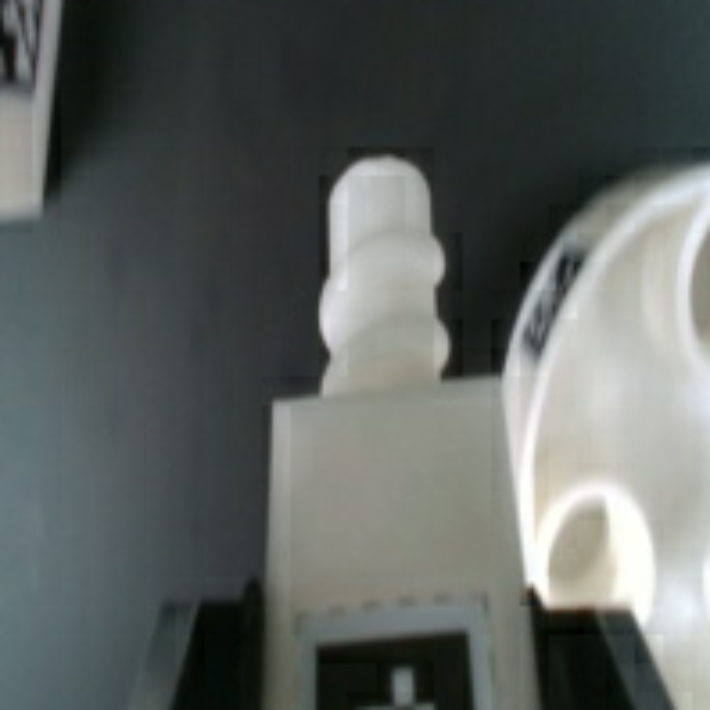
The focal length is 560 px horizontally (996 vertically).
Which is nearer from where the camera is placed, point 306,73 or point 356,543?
point 356,543

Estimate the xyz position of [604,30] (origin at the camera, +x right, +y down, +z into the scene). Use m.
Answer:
(0.075, -0.055, 0.170)

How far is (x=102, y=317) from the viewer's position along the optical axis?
18.6cm

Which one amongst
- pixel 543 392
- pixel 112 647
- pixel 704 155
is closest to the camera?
pixel 543 392

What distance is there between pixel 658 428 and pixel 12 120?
198 mm

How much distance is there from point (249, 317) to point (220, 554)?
0.154ft

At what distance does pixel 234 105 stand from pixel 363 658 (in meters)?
0.131

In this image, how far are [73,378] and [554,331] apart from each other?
0.495 feet

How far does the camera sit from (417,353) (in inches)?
3.34

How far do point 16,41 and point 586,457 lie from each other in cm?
17.9

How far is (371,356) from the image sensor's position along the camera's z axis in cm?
8.4

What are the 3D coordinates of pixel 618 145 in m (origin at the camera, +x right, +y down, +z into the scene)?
(0.080, -0.036, 0.173)

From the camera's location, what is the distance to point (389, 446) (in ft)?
0.255

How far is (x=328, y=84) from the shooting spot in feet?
0.575

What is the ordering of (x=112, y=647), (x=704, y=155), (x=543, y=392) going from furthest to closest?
(x=112, y=647)
(x=704, y=155)
(x=543, y=392)

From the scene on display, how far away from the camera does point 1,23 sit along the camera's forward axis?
0.152 m

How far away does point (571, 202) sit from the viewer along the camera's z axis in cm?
17.5

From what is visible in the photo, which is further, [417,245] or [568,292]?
[568,292]

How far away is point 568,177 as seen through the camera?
175 mm

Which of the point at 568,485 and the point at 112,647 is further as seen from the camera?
the point at 112,647

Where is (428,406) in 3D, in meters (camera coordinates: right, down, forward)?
(0.010, 0.004, 0.079)

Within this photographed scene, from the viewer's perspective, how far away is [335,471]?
3.05 inches

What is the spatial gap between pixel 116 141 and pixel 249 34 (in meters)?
0.047
